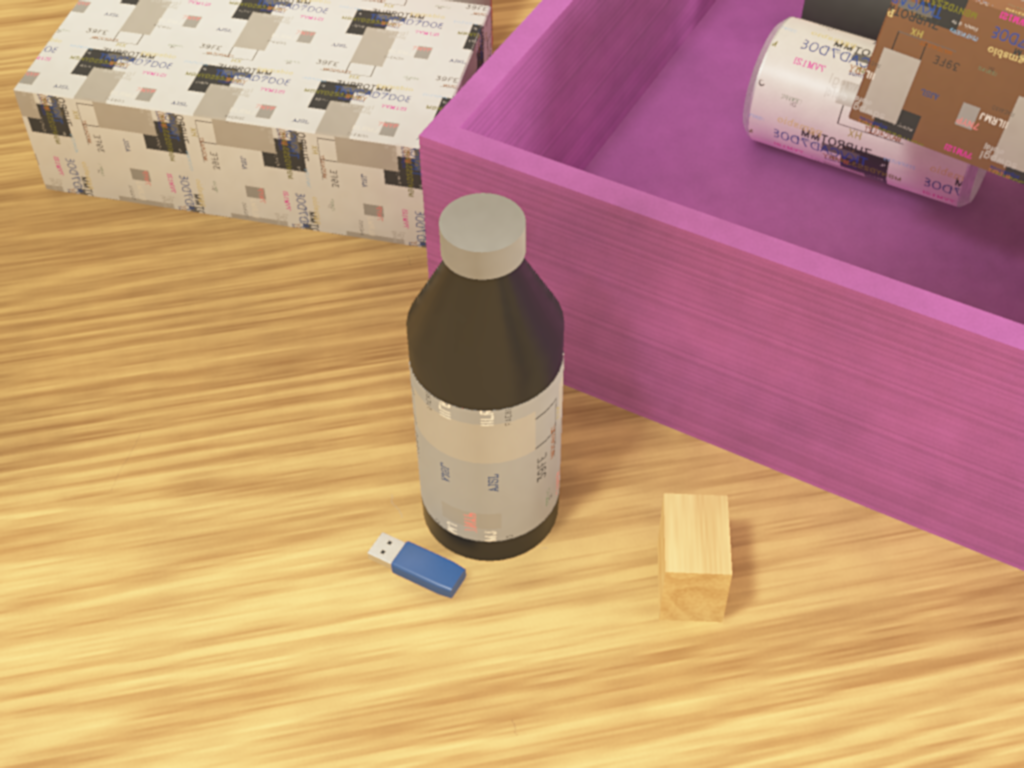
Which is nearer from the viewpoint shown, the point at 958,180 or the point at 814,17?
the point at 958,180

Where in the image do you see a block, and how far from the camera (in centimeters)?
(694, 557), 55.7 centimeters

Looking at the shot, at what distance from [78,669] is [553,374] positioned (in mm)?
224

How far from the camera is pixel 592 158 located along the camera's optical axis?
762 millimetres

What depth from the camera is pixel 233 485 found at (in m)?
0.625

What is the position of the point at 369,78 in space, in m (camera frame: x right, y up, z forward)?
(-0.071, 0.152, 0.707)

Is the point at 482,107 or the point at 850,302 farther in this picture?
the point at 482,107

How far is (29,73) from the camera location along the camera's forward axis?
71.2 centimetres

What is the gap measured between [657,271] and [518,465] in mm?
100

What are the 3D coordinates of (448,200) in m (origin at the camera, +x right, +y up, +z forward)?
(-0.027, 0.079, 0.613)

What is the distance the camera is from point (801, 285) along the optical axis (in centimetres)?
54.5

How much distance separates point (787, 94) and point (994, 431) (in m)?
0.243

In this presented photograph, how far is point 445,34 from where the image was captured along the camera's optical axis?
2.398 ft

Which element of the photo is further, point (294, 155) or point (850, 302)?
point (294, 155)

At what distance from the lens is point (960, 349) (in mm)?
528

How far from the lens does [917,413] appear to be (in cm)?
56.2

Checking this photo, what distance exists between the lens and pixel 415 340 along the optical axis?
521 mm

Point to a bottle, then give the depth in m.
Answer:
(487, 386), 0.513 m

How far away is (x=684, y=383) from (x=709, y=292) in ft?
0.194
